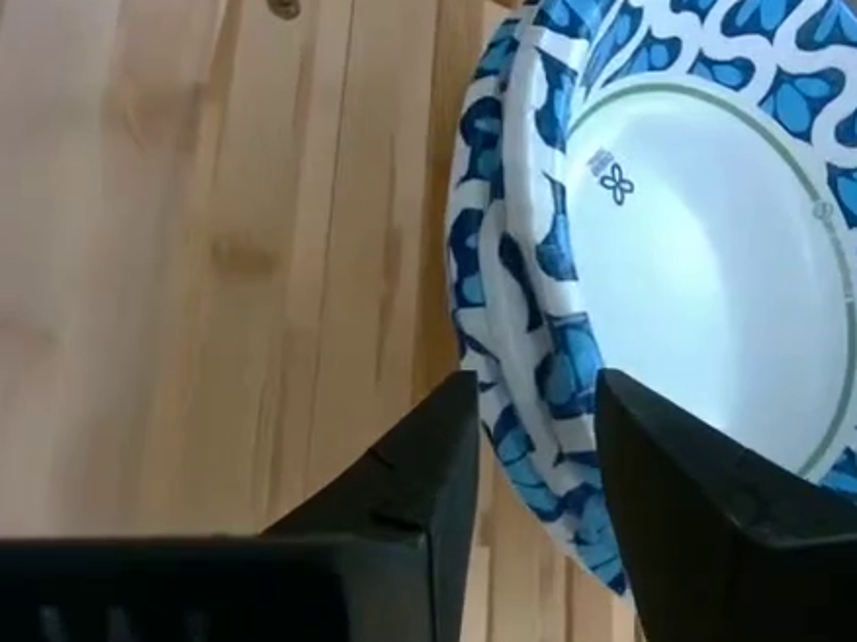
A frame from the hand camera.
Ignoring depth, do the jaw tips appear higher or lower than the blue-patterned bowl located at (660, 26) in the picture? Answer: lower
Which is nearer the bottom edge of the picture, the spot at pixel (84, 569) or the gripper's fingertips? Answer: the spot at pixel (84, 569)
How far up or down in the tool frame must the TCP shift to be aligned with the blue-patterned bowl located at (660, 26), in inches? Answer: 2.5 in up
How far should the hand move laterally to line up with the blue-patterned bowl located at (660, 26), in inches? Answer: 1.5 in to the right
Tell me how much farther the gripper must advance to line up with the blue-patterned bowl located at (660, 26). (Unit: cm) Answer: 10.1 cm
